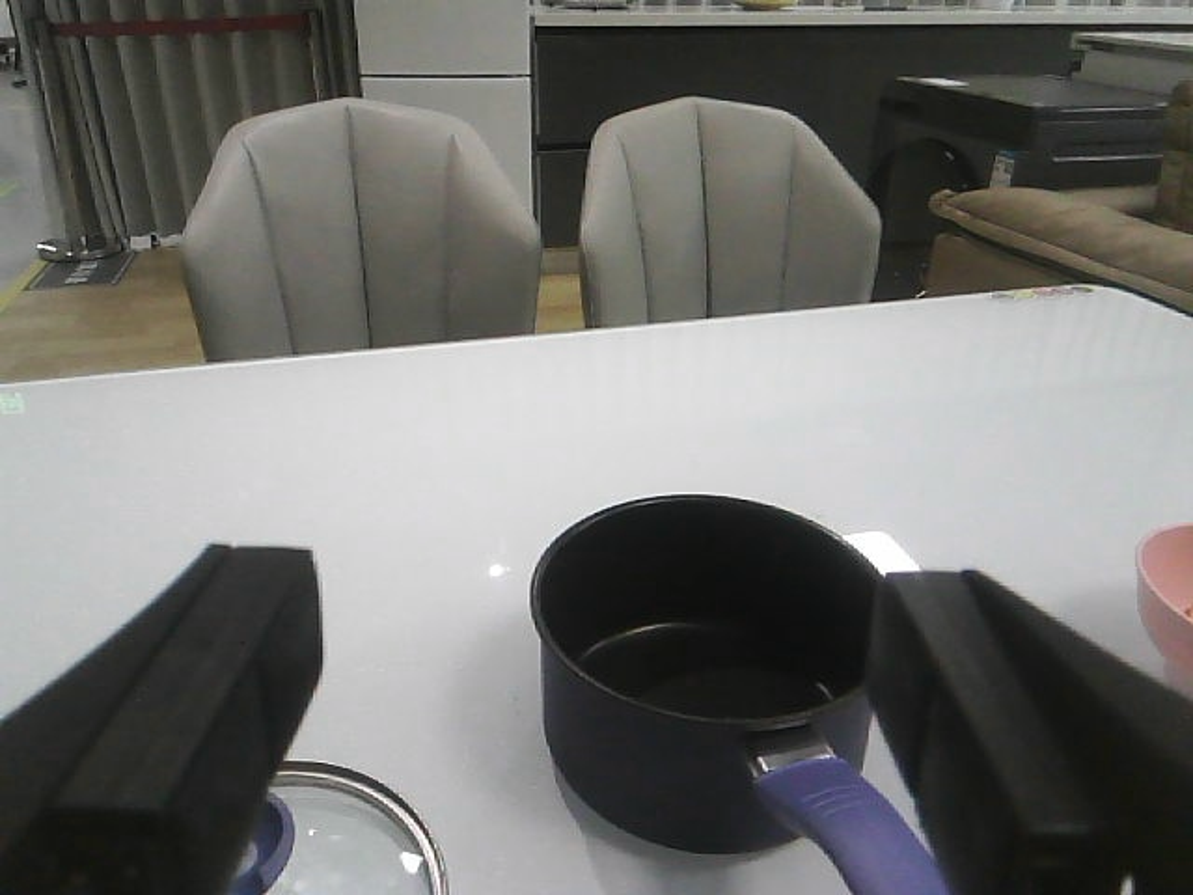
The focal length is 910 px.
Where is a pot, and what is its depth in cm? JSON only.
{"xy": [701, 619], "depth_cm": 52.6}
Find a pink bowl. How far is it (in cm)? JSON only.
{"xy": [1165, 550], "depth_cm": 53.1}
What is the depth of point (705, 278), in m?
1.470
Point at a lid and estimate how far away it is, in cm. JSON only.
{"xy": [358, 838], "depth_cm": 40.8}
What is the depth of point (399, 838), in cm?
40.7
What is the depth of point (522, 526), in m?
0.630
